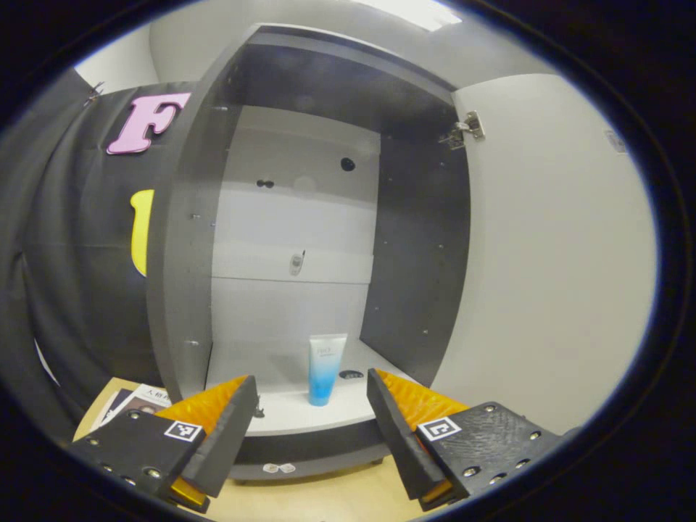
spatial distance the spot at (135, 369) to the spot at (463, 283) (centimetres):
103.9
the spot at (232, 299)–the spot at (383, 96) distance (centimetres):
59.0
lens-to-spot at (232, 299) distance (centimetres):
46.3
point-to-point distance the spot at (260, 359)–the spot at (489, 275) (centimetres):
45.4
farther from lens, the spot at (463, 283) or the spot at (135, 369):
spot at (135, 369)
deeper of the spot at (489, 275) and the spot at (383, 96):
spot at (383, 96)
